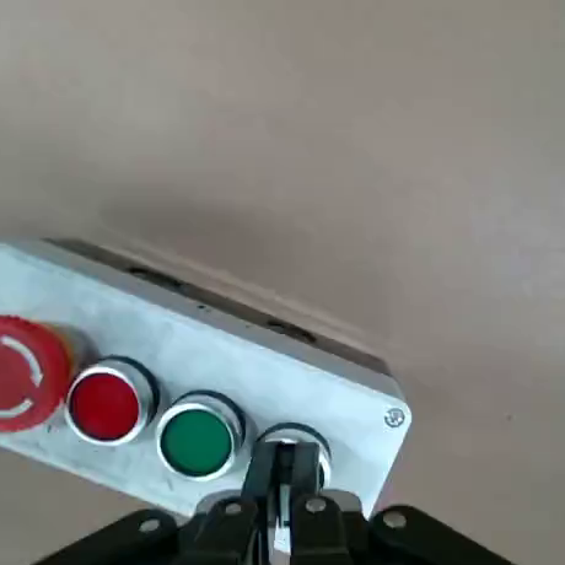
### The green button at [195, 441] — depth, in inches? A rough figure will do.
About 6 in

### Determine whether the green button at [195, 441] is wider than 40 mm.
No

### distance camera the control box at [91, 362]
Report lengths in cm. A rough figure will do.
About 17 cm

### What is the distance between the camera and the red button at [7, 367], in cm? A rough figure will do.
About 15 cm

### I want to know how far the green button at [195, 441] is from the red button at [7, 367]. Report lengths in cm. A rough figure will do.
About 6 cm

